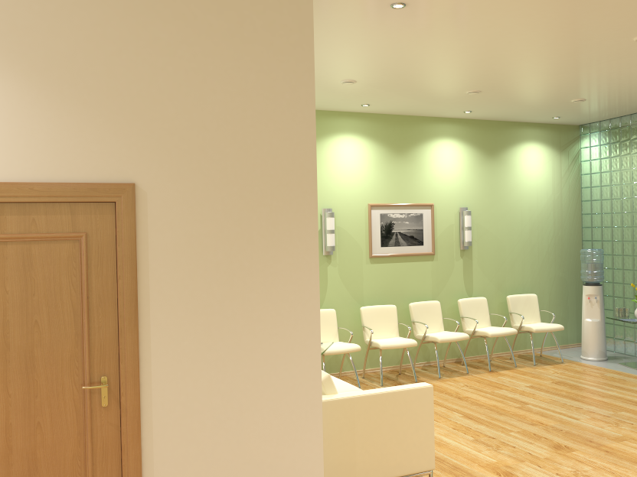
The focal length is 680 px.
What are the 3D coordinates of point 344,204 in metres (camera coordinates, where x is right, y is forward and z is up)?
(0.33, 8.58, 0.43)

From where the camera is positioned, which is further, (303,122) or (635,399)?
(635,399)

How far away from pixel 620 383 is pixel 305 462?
5.27 m

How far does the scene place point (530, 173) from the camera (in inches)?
386

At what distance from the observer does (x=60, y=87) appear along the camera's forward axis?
11.1 ft

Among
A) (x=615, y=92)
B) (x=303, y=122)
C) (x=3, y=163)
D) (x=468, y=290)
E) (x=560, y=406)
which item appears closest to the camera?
(x=3, y=163)

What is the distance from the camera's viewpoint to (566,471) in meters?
5.07

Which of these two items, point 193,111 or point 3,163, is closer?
point 3,163

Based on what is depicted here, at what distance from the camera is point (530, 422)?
635 centimetres

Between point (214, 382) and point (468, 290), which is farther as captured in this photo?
point (468, 290)

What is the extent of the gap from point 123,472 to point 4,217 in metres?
1.41

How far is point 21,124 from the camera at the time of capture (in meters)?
3.33

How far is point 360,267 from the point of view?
342 inches

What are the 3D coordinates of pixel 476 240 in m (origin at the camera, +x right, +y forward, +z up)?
(2.20, 9.42, -0.03)

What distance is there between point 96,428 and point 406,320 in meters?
5.95

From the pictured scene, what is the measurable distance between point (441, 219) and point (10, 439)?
6770mm

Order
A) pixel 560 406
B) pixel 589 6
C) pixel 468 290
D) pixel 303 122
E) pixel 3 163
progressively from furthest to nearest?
pixel 468 290, pixel 560 406, pixel 589 6, pixel 303 122, pixel 3 163

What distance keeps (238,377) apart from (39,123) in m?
1.68

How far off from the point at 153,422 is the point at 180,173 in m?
1.32

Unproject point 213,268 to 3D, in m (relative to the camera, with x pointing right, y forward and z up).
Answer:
(-0.57, 3.71, -0.16)

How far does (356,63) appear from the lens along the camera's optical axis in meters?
6.11

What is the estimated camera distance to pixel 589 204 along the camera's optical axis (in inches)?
396

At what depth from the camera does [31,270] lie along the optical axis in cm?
335
